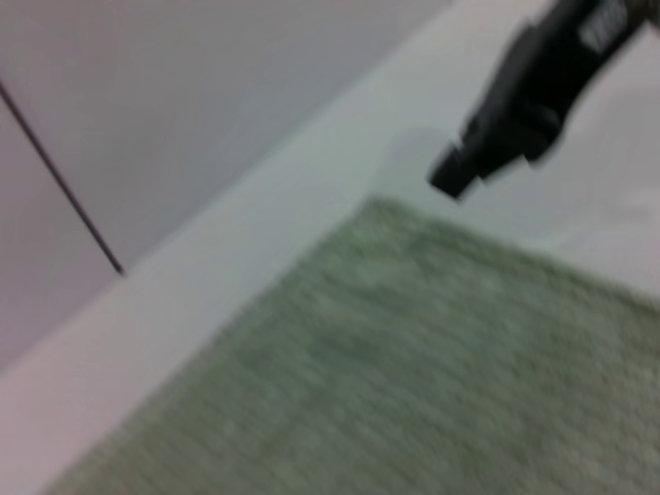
The point at (x=207, y=358) and the point at (x=649, y=420): which of them is farther from the lens? Tell me briefly.
the point at (x=207, y=358)

Can you tell how far the point at (x=52, y=394) is from the camera? Tell me briefly.
I'd estimate 36.6 centimeters.

dist the point at (x=586, y=173) to the point at (x=207, y=358)? Tell me briefly.
Somewhere around 26.0 centimeters.

Give me the depth of the point at (x=586, y=173). Tell me briefly.
Approximately 40.1 centimeters.

At what distance from the camera does the point at (x=341, y=266) appear? Tell me briefly.
Roughly 38.5 centimeters.

